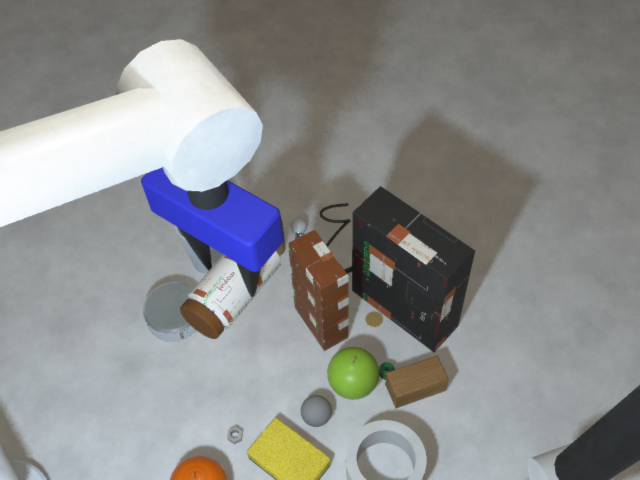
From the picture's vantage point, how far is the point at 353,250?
1220 mm

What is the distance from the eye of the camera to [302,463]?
45.20 inches

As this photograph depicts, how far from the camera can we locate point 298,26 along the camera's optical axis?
1.63 m

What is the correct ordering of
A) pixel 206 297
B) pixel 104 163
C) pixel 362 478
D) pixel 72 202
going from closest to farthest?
pixel 104 163
pixel 206 297
pixel 362 478
pixel 72 202

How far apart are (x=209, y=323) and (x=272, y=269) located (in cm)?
10.9

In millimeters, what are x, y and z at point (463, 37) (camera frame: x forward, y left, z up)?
(1603, -263, 371)

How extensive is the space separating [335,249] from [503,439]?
0.38 m

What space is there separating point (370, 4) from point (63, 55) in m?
0.58

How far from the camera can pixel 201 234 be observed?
938 millimetres

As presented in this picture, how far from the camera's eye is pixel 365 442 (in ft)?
3.80

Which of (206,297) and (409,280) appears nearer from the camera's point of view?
(206,297)

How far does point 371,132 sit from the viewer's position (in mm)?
1486

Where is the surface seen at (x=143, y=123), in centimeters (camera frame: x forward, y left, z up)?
(75.3, 15.2, 10.0)

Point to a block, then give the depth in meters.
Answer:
(416, 381), 1.190 meters

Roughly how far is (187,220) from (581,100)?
0.86m

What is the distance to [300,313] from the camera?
128.7 centimetres

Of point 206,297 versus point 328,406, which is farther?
point 328,406

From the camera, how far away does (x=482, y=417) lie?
120.3 cm
